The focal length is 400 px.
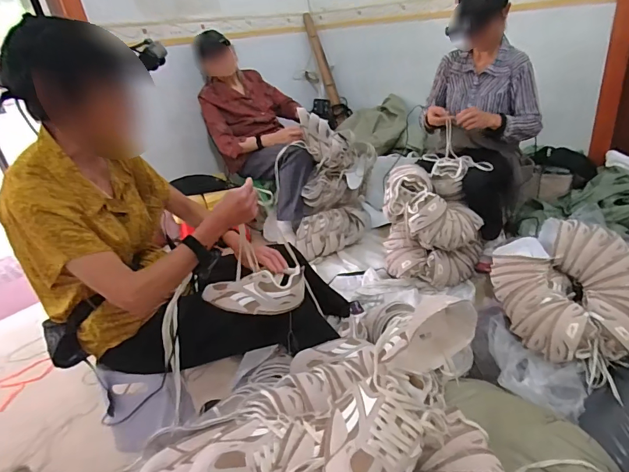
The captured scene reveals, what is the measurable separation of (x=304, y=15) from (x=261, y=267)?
179.3cm

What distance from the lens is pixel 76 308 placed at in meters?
0.915

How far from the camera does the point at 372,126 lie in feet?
7.090

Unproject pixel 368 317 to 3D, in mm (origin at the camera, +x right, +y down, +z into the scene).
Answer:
(172, 254, 1235)

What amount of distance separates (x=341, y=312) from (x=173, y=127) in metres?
1.236

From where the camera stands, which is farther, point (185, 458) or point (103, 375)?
point (103, 375)

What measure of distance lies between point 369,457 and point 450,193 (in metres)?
1.054

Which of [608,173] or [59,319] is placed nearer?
[59,319]

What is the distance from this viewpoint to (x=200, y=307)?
1.018m

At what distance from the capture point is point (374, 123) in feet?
7.054

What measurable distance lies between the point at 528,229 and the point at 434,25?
117.2 centimetres

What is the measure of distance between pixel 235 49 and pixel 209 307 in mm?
1512

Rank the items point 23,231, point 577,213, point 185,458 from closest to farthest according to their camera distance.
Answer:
point 185,458 < point 23,231 < point 577,213

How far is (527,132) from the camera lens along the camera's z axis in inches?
54.30

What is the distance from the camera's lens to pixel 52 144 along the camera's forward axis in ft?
2.729

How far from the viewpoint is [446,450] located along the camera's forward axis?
601 millimetres

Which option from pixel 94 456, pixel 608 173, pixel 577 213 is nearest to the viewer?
pixel 94 456

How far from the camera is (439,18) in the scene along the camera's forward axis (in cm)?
196.2

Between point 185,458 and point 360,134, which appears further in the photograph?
point 360,134

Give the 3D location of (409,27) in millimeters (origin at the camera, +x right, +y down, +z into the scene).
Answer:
(507, -1100, 2083)

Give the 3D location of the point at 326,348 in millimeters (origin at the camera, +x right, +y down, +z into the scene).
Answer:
(33, 284, 1018)

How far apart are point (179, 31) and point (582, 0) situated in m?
1.619

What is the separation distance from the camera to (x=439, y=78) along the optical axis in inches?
59.87
